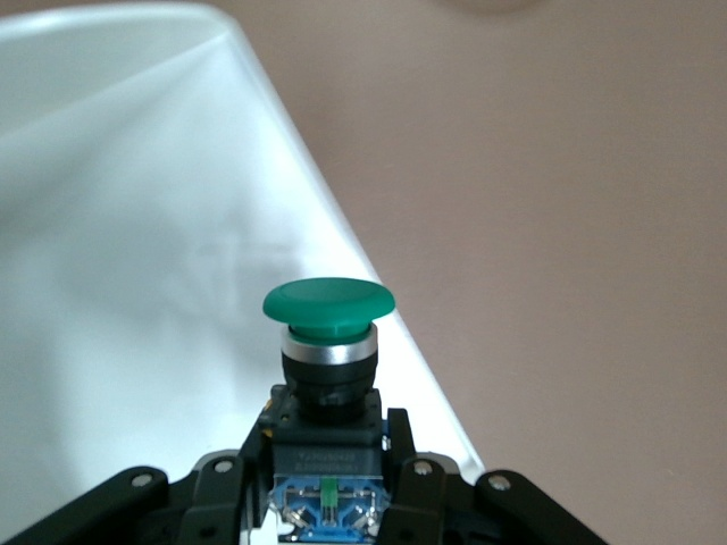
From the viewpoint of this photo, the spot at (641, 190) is 34.7 cm away.
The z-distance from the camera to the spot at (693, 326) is 36.0 cm.
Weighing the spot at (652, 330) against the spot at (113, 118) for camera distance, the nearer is the spot at (113, 118).
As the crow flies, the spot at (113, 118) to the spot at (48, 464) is 19.1 cm.
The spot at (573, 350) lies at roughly 33.8 cm from the camera.
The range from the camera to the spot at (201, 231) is 24.8 cm.
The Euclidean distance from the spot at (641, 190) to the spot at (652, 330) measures 11.4 cm.
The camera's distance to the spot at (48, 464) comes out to 24.0 cm.
